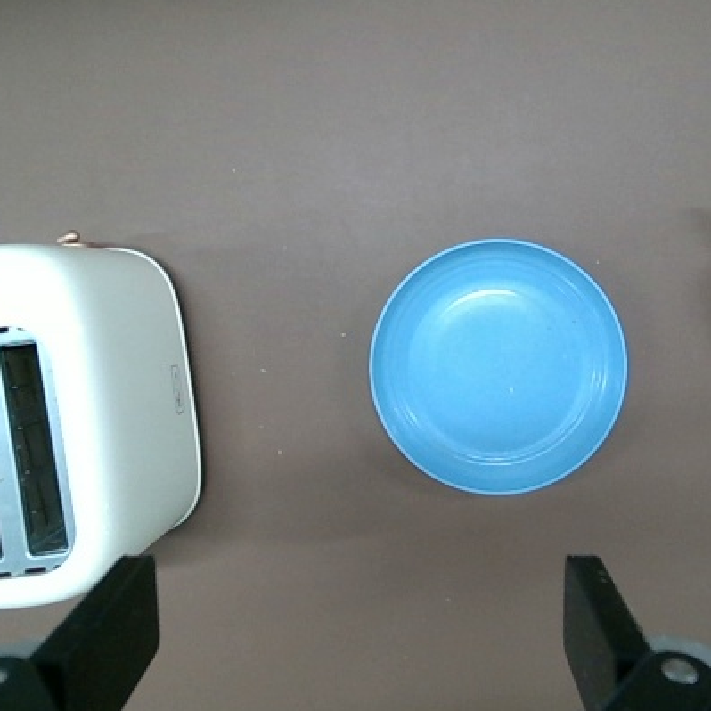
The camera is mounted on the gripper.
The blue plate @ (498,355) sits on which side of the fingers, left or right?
Right, judging by the image.
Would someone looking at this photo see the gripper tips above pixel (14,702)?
Yes.
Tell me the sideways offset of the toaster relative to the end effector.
Something like 190 mm to the left.
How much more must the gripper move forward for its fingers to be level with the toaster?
Around 243 mm forward.
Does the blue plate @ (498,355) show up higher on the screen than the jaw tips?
Yes.
